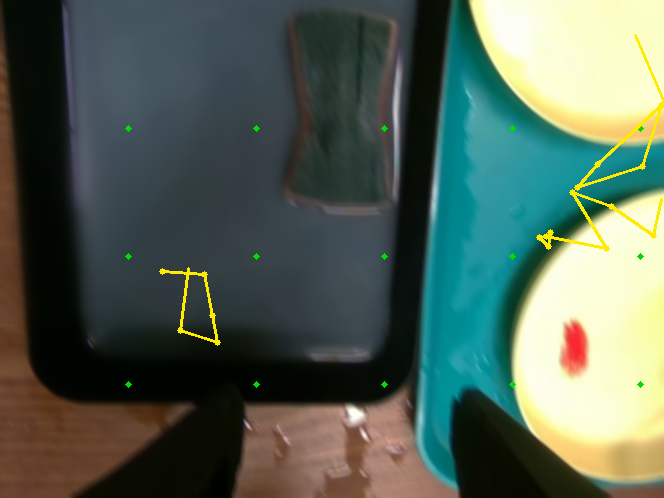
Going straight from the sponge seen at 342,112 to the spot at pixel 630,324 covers 22.2 cm.
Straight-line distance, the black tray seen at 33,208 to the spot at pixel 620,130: 30.4 cm.
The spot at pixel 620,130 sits 24.5 cm from the camera.
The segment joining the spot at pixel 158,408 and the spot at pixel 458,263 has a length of 19.7 cm.
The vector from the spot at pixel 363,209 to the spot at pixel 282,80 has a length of 7.7 cm.
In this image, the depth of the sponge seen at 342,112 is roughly 21.5 cm.
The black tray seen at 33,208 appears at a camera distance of 20.8 cm.
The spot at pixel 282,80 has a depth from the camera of 23.0 cm.
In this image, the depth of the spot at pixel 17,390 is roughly 26.0 cm.
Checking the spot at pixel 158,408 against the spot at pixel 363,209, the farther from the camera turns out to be the spot at pixel 158,408.
